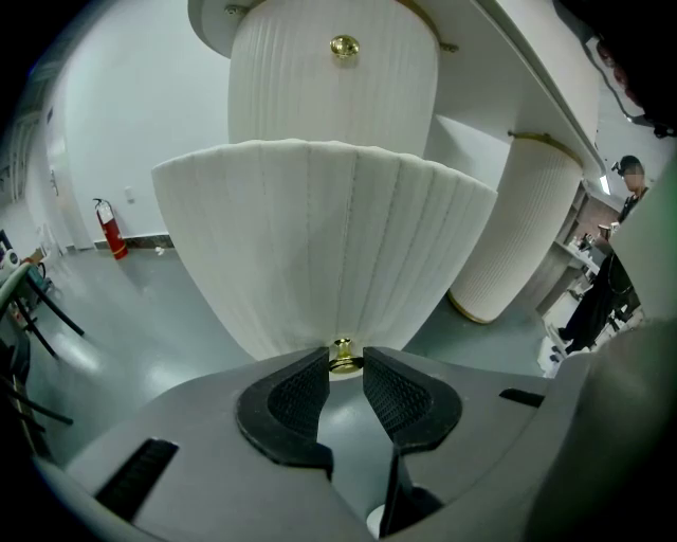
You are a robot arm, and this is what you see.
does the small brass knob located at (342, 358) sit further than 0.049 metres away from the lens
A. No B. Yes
B
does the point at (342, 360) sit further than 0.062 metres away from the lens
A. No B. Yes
B
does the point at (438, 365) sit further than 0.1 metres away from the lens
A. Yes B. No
B
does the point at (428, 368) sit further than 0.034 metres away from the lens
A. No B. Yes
B
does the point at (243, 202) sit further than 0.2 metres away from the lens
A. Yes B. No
B
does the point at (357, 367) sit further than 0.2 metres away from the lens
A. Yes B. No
B
